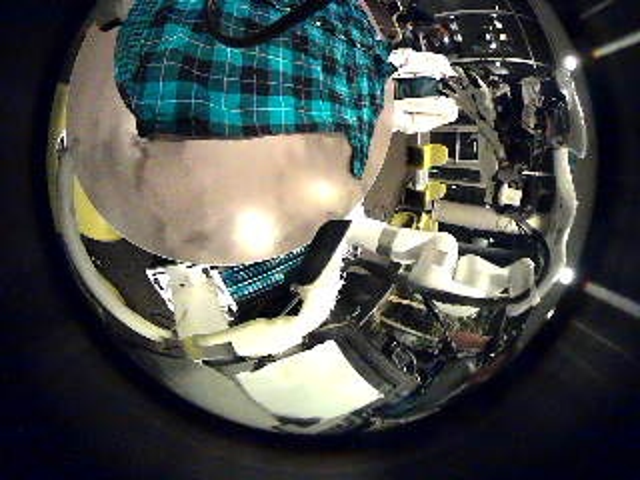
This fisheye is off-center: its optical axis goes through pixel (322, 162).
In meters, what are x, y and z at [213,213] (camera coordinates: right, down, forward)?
(-0.141, 0.066, 0.162)

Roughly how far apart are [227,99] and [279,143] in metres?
0.097

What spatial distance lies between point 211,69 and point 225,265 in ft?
0.880

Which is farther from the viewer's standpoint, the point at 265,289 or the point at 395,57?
the point at 395,57

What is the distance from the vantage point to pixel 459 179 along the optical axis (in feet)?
10.005

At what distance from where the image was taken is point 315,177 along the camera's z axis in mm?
278

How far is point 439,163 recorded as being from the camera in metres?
2.580

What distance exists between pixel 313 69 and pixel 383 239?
42.2 cm

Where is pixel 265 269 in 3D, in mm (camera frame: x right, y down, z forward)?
(-126, 236, 276)

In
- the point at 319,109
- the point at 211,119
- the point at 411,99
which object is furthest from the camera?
the point at 411,99

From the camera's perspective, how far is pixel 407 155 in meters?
2.823

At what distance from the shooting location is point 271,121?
206 mm

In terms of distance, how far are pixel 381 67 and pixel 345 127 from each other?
0.266 metres

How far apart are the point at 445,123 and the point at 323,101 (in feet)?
3.047

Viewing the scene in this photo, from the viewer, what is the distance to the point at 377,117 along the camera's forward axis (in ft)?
1.296

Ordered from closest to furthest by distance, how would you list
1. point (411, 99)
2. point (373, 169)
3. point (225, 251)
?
1. point (225, 251)
2. point (373, 169)
3. point (411, 99)

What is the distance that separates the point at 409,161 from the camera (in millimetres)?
2855

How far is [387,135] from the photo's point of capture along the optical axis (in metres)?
0.484

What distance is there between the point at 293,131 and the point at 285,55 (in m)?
0.130

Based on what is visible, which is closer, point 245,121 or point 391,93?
point 245,121

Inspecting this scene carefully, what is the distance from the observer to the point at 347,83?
1.042 ft

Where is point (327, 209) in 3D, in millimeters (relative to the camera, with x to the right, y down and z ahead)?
(10, 97, 305)
